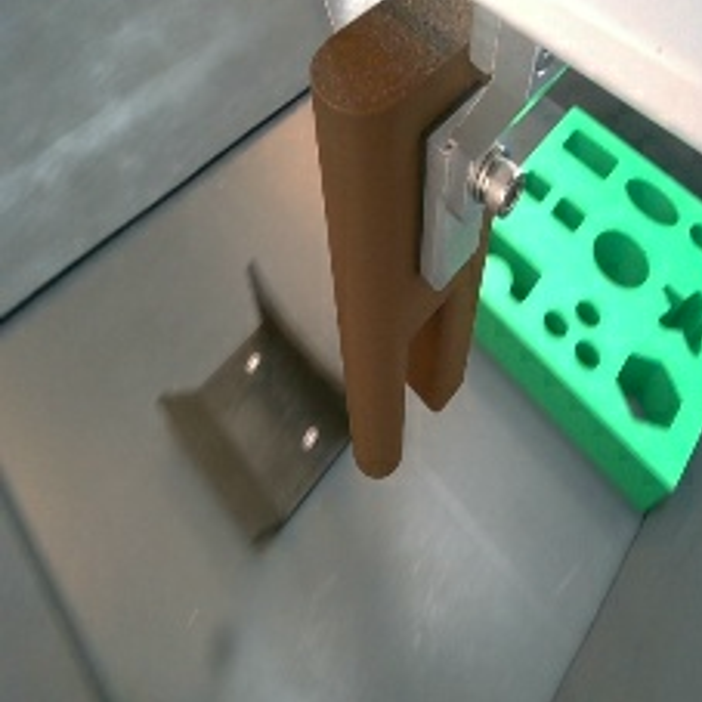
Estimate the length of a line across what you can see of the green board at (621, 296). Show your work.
Actual span ≈ 23.5 cm
Opposite edges: (540, 401), (698, 198)
Span in pixels = sqrt((698 - 540)^2 + (401 - 198)^2) = 257 px
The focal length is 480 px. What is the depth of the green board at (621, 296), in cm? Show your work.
Depth = focal length * actual span / span in pixels = 480 * 23.5 / 257 = 43.9 cm
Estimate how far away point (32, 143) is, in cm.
45.0
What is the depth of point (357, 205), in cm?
11.6
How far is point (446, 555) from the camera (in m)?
0.38
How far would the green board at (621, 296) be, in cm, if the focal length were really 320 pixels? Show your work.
Depth = focal length * actual span / span in pixels = 320 * 23.5 / 257 = 29.3 cm
